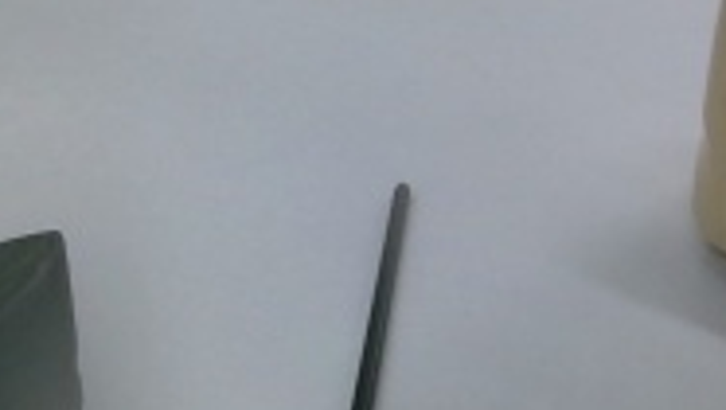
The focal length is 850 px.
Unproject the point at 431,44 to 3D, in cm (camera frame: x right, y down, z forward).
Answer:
(3.2, -7.5, 39.8)

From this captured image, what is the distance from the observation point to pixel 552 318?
0.25 metres

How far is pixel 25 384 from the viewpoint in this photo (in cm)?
7.7

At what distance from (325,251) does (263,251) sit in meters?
0.02

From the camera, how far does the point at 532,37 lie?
1.292 ft

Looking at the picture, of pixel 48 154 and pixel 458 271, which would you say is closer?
pixel 458 271

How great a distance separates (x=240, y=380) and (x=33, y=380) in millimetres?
169

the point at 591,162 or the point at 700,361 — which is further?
the point at 591,162

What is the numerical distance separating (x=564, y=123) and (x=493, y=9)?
11.0 centimetres

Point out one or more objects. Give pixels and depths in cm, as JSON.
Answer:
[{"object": "brush", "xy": [364, 388], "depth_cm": 23.4}]

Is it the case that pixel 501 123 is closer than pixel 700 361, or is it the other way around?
pixel 700 361

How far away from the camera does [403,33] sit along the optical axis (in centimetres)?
41.1

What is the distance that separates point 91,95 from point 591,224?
9.36 inches

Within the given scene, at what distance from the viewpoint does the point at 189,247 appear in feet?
0.97

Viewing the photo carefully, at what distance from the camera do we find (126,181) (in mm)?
334

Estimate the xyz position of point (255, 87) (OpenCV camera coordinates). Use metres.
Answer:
(-0.048, -0.053, 0.384)

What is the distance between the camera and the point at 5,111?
1.286 feet

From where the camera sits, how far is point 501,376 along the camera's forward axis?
235 millimetres
